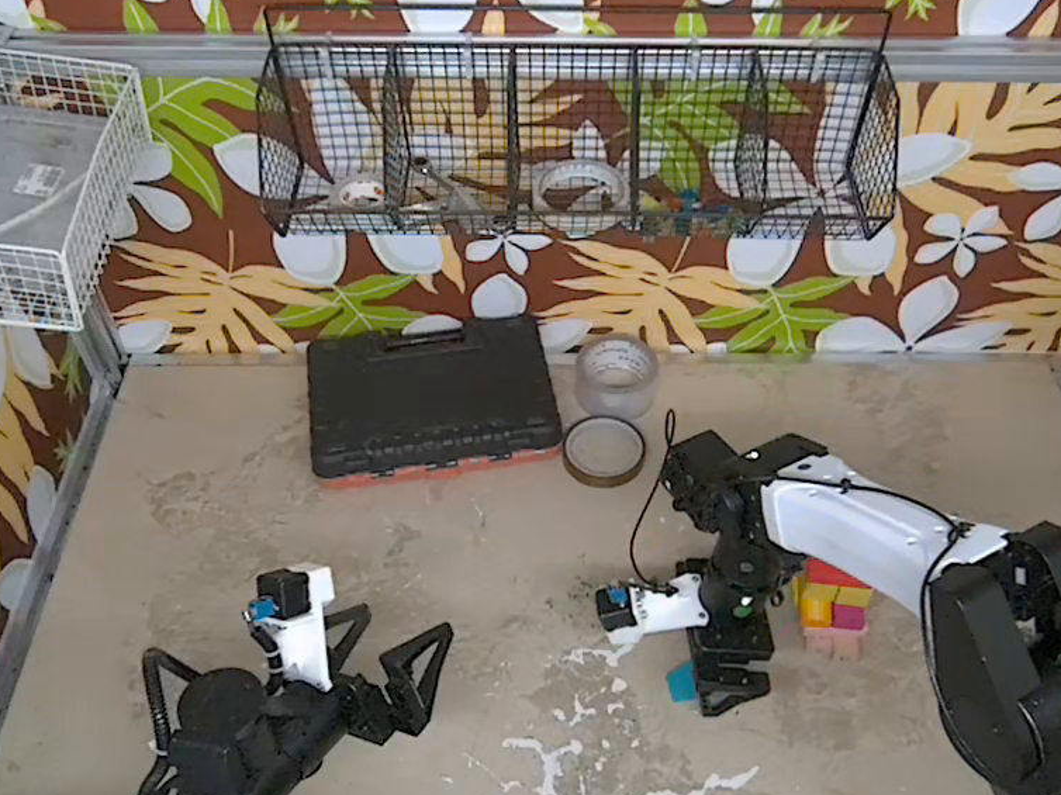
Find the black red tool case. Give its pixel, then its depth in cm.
(438, 400), 114.6 cm
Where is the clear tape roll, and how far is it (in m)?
(617, 374), 1.213 m
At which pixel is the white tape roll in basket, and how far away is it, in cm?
(566, 183), 99.8 cm
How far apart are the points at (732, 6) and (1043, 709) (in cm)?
66.3
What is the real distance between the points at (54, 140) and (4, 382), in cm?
25.6
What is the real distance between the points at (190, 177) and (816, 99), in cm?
63.4
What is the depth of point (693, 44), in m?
0.94
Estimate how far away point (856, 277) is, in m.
1.18
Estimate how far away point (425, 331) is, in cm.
122.9
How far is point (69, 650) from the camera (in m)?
0.99
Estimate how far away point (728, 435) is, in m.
1.16
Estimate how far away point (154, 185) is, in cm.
106.9
